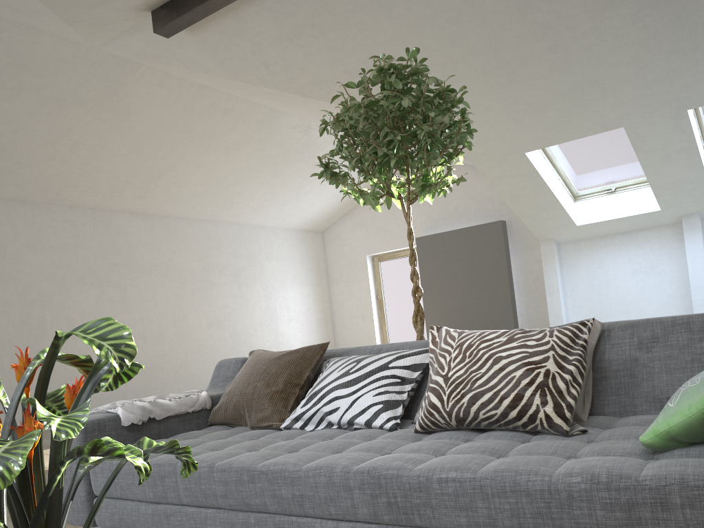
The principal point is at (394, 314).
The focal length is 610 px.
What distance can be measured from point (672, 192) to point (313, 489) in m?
6.84

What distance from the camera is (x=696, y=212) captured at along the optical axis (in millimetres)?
7561

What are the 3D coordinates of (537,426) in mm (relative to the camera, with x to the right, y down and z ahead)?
(391, 306, 1667)

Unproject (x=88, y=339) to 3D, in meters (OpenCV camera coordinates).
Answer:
(-0.40, 0.03, 0.79)

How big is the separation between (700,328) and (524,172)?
5525 millimetres

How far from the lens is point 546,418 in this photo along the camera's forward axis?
5.39 feet

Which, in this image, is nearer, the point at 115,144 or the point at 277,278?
the point at 115,144

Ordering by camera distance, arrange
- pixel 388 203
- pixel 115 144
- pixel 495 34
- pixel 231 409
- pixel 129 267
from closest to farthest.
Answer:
1. pixel 231 409
2. pixel 388 203
3. pixel 495 34
4. pixel 115 144
5. pixel 129 267

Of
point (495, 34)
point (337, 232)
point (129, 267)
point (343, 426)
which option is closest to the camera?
point (343, 426)

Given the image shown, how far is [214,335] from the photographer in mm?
9533

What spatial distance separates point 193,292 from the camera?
9.29 metres

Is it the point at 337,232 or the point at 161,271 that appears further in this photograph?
the point at 337,232

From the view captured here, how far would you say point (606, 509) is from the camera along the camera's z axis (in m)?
1.22

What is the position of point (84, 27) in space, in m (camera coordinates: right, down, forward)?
(-2.56, -2.37, 5.03)

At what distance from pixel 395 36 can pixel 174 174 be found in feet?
13.6

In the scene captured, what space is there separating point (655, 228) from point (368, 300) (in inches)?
211

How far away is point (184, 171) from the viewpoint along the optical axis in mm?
8194

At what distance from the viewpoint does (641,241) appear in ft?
26.6

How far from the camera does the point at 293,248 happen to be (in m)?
11.3

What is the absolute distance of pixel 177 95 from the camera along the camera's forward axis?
268 inches

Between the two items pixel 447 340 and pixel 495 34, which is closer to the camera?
pixel 447 340

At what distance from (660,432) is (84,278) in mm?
8015

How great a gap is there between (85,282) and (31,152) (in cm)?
182
